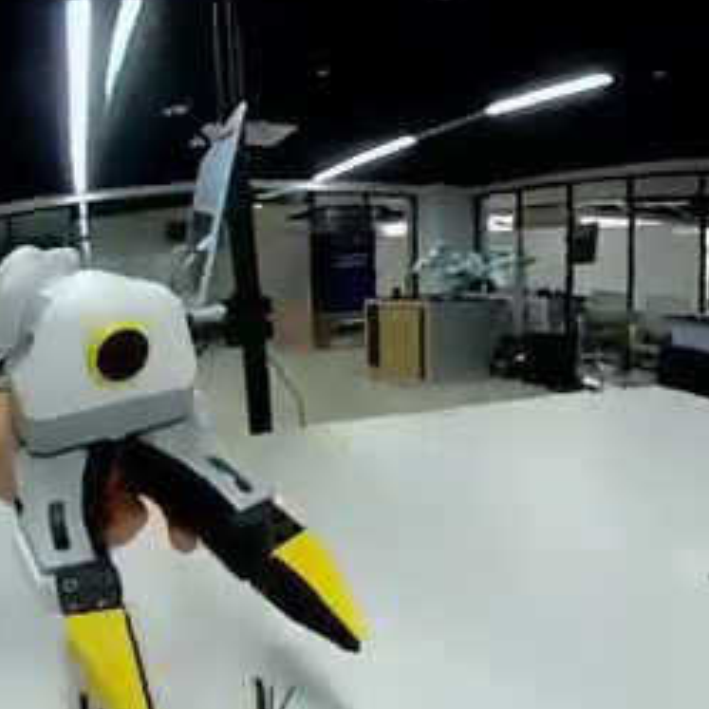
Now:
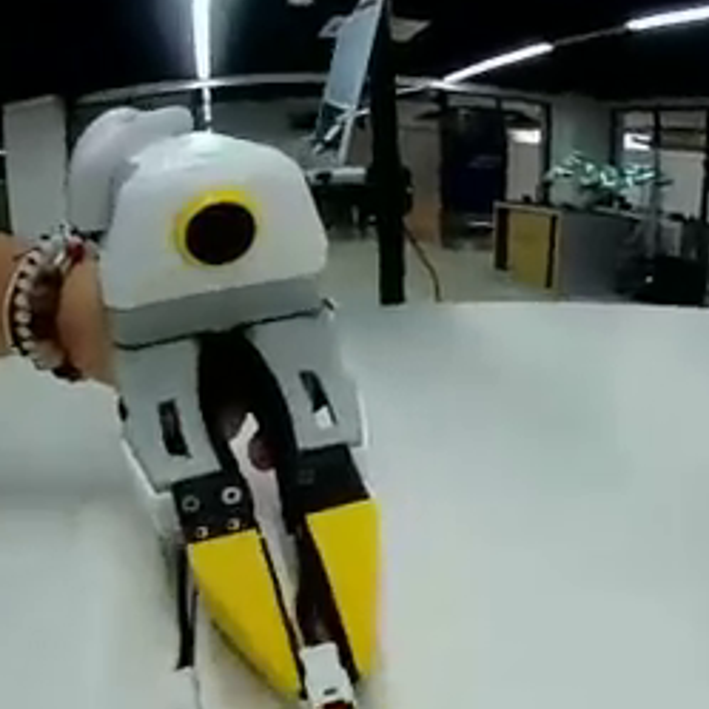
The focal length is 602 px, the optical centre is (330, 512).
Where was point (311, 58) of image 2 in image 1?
[183, 167]
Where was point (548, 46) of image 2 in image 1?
[411, 140]
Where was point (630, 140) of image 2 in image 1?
[494, 223]
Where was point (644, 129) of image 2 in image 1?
[507, 210]
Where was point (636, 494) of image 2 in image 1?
[481, 597]
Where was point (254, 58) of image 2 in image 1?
[130, 170]
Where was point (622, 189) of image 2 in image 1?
[488, 273]
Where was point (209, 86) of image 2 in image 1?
[85, 201]
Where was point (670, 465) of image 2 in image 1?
[515, 564]
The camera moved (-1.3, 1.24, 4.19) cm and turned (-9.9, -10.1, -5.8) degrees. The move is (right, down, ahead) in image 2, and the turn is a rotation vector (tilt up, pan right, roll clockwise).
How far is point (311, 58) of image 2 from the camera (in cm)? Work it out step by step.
Same point in image 1: (183, 167)
Lens distortion: too large to triangulate
Depth ≈ 479.8 cm
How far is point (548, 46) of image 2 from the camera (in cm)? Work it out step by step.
Same point in image 1: (411, 140)
Lens distortion: too large to triangulate
Depth ≈ 404.9 cm
